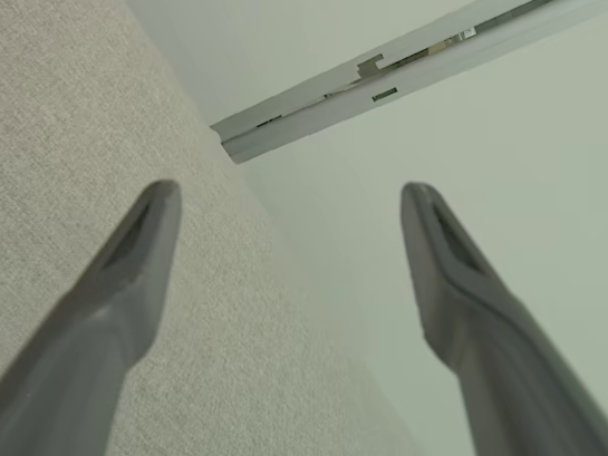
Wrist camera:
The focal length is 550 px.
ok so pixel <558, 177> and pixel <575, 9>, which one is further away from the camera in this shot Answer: Of pixel <558, 177> and pixel <575, 9>, the more remote from the camera is pixel <558, 177>.
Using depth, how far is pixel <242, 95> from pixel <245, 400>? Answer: The distance separating pixel <242, 95> and pixel <245, 400> is roughly 48.5 cm.
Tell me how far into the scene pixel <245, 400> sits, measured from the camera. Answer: From the lens, pixel <245, 400> is about 34.4 cm away.
